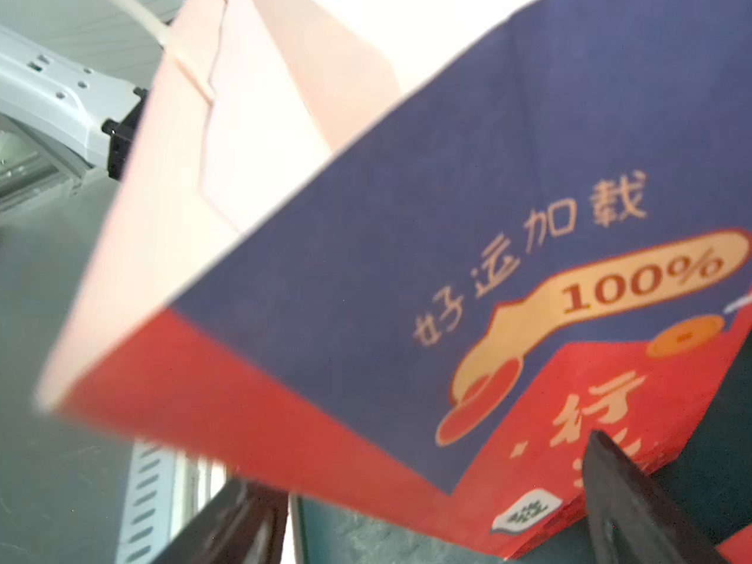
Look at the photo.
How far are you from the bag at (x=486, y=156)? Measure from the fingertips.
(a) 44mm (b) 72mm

b

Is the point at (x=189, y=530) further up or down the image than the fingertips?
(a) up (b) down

b

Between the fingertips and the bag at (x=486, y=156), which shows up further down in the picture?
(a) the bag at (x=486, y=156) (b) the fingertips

b

